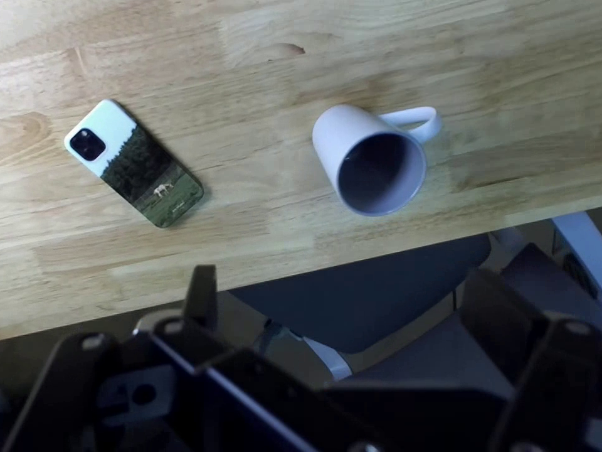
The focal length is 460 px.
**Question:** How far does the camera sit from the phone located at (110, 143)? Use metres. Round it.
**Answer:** 0.49 m

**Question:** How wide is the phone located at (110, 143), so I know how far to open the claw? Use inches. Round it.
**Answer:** 3 in

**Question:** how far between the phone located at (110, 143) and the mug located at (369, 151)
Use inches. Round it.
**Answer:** 11 in

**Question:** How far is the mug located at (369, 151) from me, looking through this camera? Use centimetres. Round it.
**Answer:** 52 cm

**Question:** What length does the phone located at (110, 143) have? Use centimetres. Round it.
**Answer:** 15 cm

